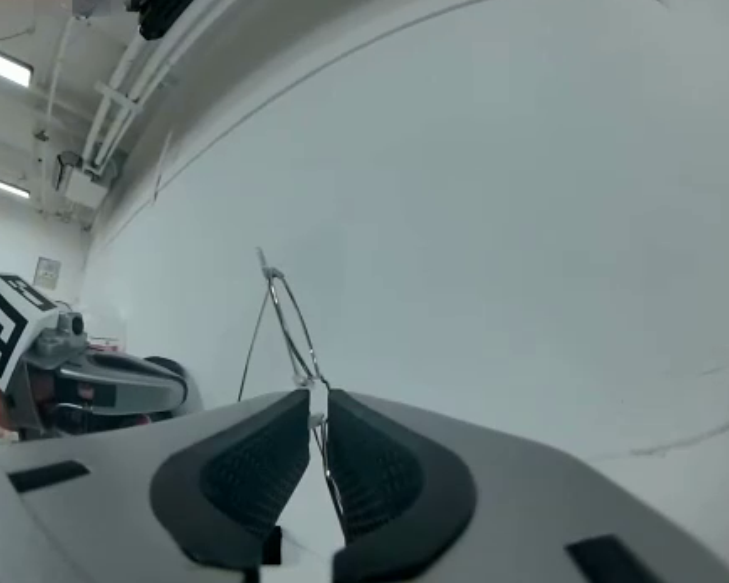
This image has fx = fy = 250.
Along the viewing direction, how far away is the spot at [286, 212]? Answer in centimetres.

59.7 centimetres

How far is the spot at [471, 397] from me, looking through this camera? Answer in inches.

14.3 inches

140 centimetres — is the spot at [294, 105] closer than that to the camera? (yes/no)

yes

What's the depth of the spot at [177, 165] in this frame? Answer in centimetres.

106.4 centimetres

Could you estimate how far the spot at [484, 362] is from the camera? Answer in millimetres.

364 millimetres

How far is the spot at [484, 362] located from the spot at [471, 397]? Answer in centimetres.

5.6 centimetres

